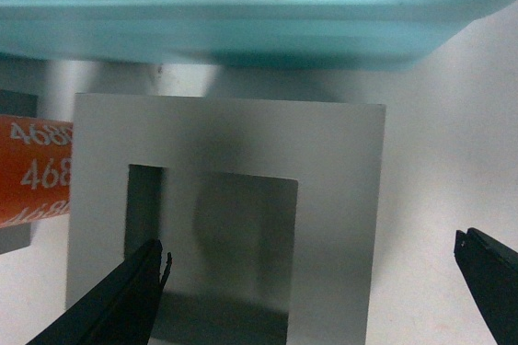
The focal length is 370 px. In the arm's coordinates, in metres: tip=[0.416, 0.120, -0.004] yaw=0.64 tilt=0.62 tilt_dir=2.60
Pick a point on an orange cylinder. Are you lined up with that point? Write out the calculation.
Orange cylinder: pixel (20, 155)
Where the gripper would land if lowered straight down: (294, 242)
Offset right in the picture: about -0.106 m
Offset up in the picture: about 0.024 m
Picture right, in the arm's axes = (cos(yaw), sin(yaw)) = (cos(0.64), sin(0.64)) = (0.802, 0.597)
Picture up, in the arm's axes = (-sin(yaw), cos(yaw)) = (-0.597, 0.802)
Move = offset right * picture right + offset up * picture up = -0.106 * (0.802, 0.597) + 0.024 * (-0.597, 0.802) = (-0.099, -0.044) m
New position = tip + move = (0.416, 0.120) + (-0.099, -0.044) = (0.317, 0.076) m
Distance to move = sqrt((-0.099)^2 + (-0.044)^2) = 0.108 m
Lined up (within 0.02 m)? 0.108 >= 0.02, so no
